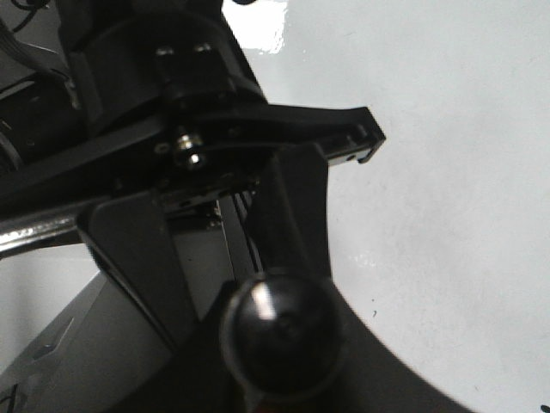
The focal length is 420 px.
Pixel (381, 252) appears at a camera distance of 305 millimeters.
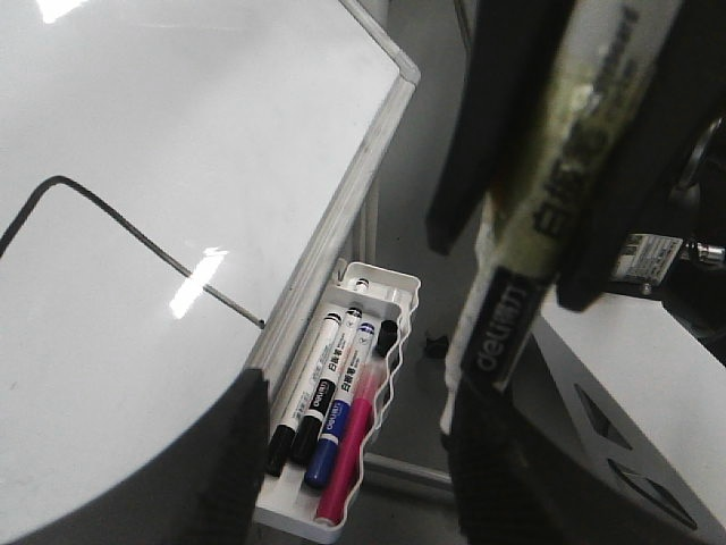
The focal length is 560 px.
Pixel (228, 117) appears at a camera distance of 314 millimeters.
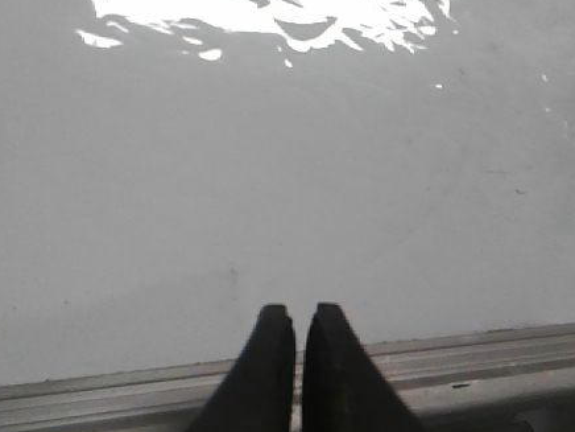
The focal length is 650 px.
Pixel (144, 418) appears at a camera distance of 157 millimeters.
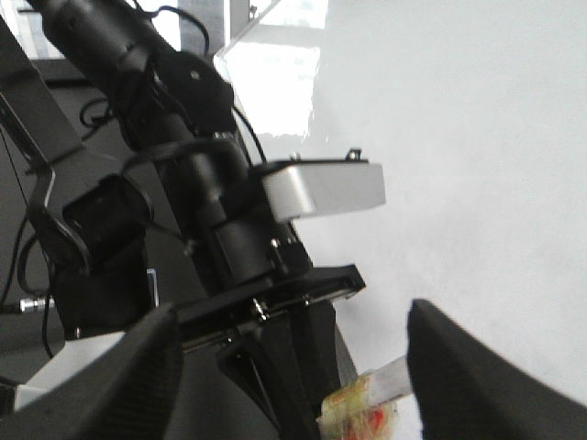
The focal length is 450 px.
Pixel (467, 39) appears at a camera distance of 464 millimeters.
